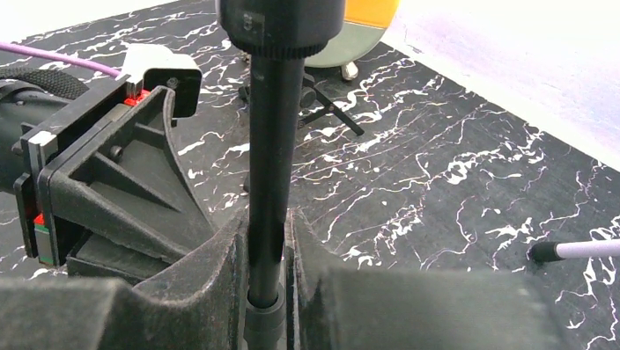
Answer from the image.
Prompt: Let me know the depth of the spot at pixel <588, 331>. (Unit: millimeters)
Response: Roughly 341 mm.

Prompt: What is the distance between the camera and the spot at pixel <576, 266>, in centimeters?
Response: 38.8 cm from the camera.

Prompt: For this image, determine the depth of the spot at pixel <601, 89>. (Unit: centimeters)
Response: The spot at pixel <601, 89> sits about 49.8 cm away.

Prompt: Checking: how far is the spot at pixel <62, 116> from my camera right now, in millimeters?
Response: It's roughly 168 mm from the lens.

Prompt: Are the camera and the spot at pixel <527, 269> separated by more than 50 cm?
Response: No

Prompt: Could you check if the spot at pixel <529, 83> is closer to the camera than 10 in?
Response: No

